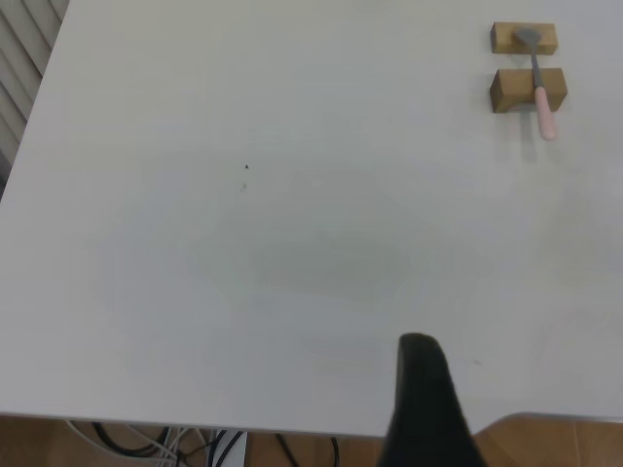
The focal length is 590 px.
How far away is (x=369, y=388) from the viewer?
0.101 metres

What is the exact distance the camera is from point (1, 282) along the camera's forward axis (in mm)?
502

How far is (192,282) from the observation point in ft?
1.637

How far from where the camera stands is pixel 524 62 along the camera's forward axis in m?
0.596

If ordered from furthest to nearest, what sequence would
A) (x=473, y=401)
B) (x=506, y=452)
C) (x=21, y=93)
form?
1. (x=506, y=452)
2. (x=21, y=93)
3. (x=473, y=401)

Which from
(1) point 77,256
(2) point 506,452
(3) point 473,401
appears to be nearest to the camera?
(3) point 473,401

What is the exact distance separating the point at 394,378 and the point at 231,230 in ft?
1.400

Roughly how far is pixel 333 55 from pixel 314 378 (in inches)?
12.97

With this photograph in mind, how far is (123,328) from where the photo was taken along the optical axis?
1.584ft

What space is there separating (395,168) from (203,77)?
21.6cm

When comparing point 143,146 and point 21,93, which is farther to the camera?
point 21,93

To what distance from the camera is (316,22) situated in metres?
0.628

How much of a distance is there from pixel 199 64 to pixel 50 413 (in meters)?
0.353

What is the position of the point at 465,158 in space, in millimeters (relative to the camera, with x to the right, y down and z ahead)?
(135, -76, 548)

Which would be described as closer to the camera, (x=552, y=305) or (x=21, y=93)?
(x=552, y=305)

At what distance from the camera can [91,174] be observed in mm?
549

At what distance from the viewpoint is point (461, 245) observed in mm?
509

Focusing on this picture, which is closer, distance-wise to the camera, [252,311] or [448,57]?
[252,311]

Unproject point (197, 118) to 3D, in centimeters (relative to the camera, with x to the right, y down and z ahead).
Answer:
(-11.6, -11.8, 57.6)

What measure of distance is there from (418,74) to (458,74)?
0.131 feet

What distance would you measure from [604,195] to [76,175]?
47.3 centimetres

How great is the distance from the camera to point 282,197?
534 mm

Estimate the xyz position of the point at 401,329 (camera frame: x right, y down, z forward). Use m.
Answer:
(0.067, 0.071, 0.478)
